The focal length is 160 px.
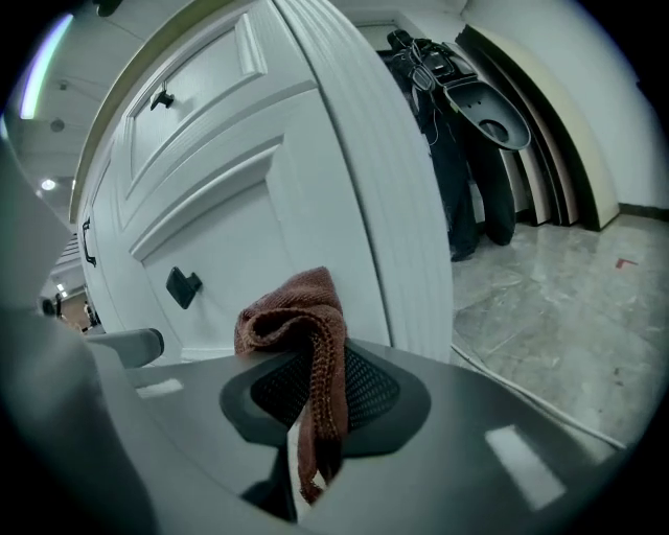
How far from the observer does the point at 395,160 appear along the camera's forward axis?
0.265 ft

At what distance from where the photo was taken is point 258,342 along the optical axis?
0.083 m

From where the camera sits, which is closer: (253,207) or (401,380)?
(401,380)

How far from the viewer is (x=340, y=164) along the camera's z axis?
0.083 meters

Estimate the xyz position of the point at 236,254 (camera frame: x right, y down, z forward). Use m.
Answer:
(-0.071, -0.006, 0.105)

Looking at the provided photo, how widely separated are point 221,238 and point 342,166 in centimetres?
9.9

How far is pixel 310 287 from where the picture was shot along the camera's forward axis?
102mm

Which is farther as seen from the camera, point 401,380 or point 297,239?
point 297,239

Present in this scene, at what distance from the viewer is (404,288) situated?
99 mm

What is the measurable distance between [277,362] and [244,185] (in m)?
0.110

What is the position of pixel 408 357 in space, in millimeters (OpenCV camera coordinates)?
(39, 50, 70)

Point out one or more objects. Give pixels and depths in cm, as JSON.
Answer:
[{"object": "reddish-brown knitted cloth", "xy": [304, 334], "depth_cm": 9.1}]

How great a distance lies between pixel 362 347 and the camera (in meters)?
0.089

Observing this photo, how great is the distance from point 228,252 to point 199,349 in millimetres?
140

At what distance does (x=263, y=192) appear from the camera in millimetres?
92

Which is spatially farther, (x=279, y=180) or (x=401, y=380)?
(x=279, y=180)

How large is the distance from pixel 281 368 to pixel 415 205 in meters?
0.116

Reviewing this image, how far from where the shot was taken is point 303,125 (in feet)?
0.257
